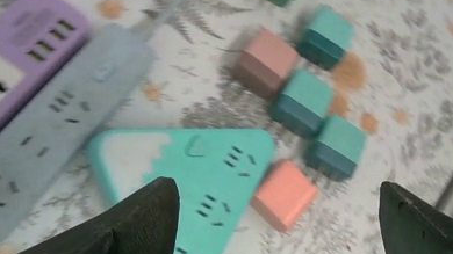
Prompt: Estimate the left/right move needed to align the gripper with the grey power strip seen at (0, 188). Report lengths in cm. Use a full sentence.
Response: Taken left-right from the claw, the grey power strip seen at (0, 188) is located 17.7 cm to the left.

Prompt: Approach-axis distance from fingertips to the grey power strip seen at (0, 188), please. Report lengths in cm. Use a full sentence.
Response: Along where the gripper points, the separation between its tips and the grey power strip seen at (0, 188) is 7.4 cm.

